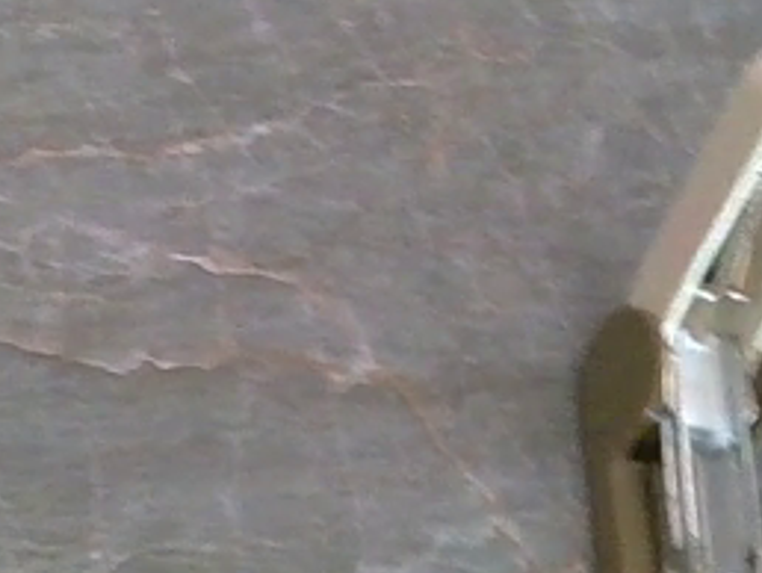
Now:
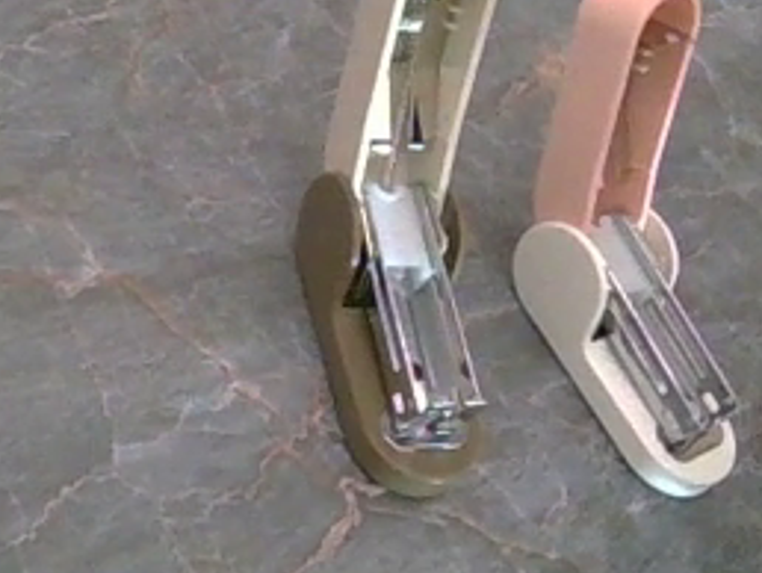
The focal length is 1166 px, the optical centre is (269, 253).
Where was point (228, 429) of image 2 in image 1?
[481, 569]
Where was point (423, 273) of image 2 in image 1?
[722, 437]
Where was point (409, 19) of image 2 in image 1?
out of view
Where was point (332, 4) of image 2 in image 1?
[650, 104]
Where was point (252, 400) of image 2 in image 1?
[510, 541]
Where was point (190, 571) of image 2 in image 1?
out of view
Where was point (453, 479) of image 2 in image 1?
out of view
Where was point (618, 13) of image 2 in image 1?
out of view
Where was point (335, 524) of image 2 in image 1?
out of view
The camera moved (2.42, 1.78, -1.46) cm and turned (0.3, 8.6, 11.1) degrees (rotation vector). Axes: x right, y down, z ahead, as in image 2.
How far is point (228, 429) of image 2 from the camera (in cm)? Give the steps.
Match in image 1: (481, 569)
Lens distortion: small
Without the rotation = (481, 569) rotated by (-0.3, -8.6, -11.1) degrees = (361, 540)
Parallax in x = 361 - 228 = 133 px
Pixels from centre = 361 - 269 = 92 px
Depth = (focal length × move right - pixels from centre × move ahead) / parallax = (1166 × 2.42 - 92 × (-1.46)) / 133 = (2821.72 - (-134.32)) / 133 = 2956.04 / 133 = 22.2 cm
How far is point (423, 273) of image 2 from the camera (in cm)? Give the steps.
Match in image 1: (722, 437)
Lens distortion: small
Without the rotation = (722, 437) rotated by (-0.3, -8.6, -11.1) degrees = (557, 364)
Parallax in x = 557 - 423 = 134 px
Pixels from centre = 557 - 269 = 288 px
Depth = (focal length × move right - pixels from centre × move ahead) / parallax = (1166 × 2.42 - 288 × (-1.46)) / 134 = (2821.72 - (-420.48)) / 134 = 3242.2 / 134 = 24.2 cm
